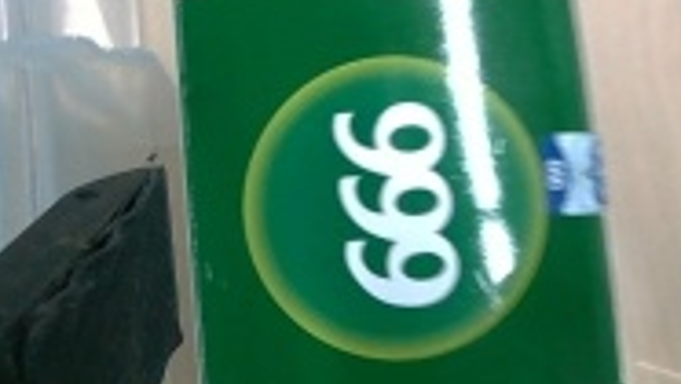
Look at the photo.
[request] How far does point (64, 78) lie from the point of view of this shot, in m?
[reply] About 0.225 m
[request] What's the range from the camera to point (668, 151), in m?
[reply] About 0.235 m
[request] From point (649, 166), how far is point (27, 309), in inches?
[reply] About 8.0 in
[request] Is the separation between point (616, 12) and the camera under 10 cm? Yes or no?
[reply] No
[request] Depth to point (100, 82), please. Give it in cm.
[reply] About 22.6 cm
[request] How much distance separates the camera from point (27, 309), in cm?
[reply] About 7.0 cm
